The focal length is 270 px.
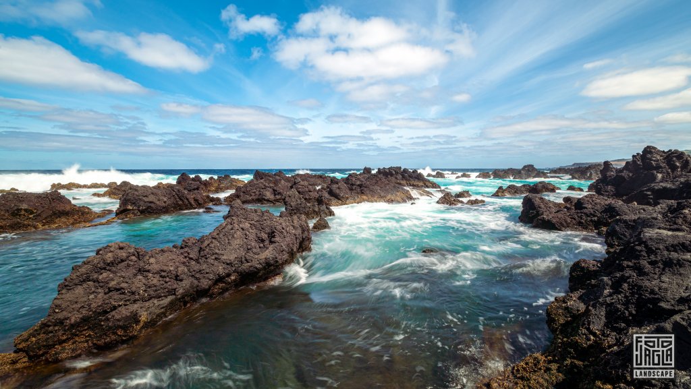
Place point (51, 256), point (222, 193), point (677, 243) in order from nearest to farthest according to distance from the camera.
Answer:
point (677, 243) → point (51, 256) → point (222, 193)

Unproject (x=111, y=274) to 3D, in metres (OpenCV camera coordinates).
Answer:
(-5.00, 1.70, 5.81)

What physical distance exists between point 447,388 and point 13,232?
68.0 feet

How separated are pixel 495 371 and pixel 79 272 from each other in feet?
26.4

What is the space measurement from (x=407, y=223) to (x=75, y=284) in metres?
14.9

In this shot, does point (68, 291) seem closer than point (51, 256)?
Yes

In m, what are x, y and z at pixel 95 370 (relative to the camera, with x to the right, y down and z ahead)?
(-4.21, 2.96, 4.57)

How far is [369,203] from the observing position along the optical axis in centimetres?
2502

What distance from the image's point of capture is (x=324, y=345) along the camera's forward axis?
514cm

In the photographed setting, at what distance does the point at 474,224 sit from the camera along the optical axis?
1633 centimetres

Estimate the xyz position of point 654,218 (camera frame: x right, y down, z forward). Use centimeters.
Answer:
(860, 68, 755)

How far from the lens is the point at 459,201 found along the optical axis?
83.3 feet

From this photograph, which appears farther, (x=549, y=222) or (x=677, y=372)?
(x=549, y=222)

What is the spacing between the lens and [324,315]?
20.6 ft

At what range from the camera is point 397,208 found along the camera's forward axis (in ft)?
75.8

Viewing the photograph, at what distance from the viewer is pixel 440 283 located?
7.83 m

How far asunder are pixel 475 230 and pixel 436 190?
21.2m

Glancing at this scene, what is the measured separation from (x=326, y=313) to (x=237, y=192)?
23.7 m

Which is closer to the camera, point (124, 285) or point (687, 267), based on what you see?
point (687, 267)

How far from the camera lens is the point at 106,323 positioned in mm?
5191

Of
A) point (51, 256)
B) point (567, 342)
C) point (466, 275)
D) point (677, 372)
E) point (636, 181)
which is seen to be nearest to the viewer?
point (677, 372)

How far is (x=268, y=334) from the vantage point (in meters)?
5.57

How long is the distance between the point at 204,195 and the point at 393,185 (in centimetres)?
1813
